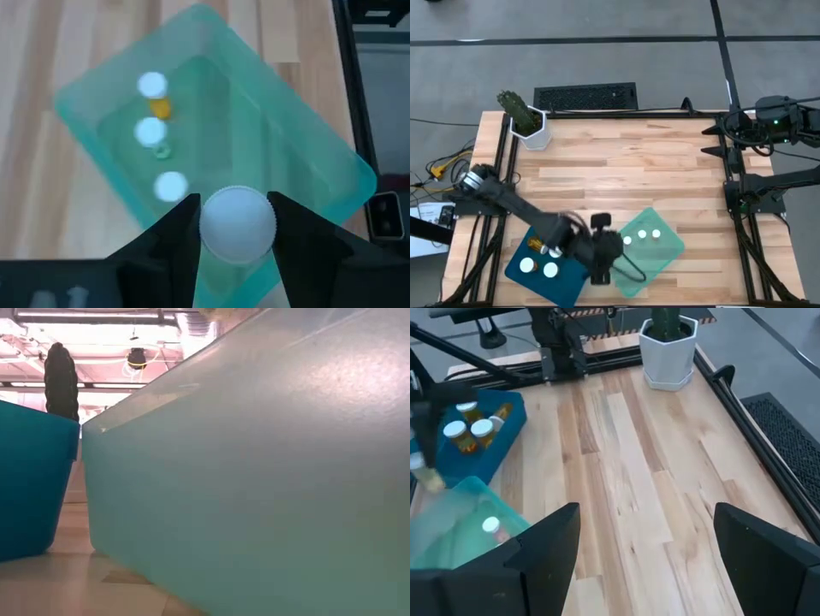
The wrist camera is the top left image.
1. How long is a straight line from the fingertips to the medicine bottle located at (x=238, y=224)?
approximately 0.6 inches
